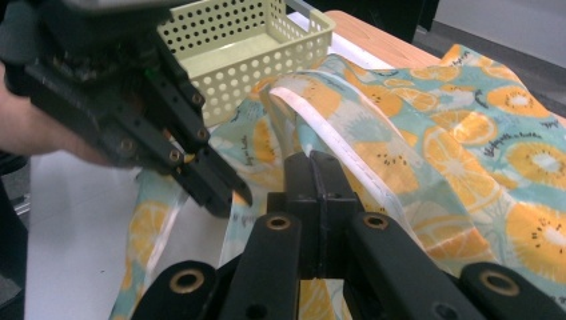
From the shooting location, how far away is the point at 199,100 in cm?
17.0

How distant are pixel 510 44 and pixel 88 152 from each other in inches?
70.33

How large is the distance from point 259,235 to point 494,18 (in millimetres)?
1801

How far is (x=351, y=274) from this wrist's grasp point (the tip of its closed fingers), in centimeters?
4.6

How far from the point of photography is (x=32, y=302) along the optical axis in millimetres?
253

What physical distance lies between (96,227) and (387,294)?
1.072 ft

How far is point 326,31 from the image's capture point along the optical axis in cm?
36.0

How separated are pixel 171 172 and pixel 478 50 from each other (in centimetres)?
181.3

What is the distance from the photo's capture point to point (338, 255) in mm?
79

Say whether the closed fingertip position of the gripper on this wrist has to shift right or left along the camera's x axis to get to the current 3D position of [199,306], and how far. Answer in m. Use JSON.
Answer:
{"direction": "left", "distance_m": 0.023}

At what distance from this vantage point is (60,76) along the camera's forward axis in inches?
4.90

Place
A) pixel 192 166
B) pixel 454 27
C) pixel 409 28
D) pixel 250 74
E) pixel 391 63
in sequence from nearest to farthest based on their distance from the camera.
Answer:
pixel 192 166 → pixel 250 74 → pixel 391 63 → pixel 409 28 → pixel 454 27

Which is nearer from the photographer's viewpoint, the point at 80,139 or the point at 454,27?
the point at 80,139

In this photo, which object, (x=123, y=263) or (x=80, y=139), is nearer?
(x=80, y=139)

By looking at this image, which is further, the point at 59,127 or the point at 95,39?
the point at 59,127

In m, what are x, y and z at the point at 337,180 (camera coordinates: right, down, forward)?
(0.017, 0.006, 0.090)

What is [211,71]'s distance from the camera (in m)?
0.322

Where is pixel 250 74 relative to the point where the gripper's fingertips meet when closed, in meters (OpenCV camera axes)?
(-0.048, -0.110, 0.238)

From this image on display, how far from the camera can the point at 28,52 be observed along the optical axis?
0.119 m

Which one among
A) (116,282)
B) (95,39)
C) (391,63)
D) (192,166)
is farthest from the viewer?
(391,63)

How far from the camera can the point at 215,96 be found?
0.349 meters

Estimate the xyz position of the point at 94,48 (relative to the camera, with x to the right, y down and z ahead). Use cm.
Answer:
(-7.7, -4.6, 11.8)

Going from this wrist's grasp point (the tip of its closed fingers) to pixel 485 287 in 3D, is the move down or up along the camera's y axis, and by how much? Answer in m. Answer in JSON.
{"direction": "down", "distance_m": 0.017}

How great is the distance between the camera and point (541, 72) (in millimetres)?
1313

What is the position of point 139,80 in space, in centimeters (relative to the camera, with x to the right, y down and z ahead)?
(-7.7, -4.2, 15.5)

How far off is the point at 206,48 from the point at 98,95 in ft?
1.342
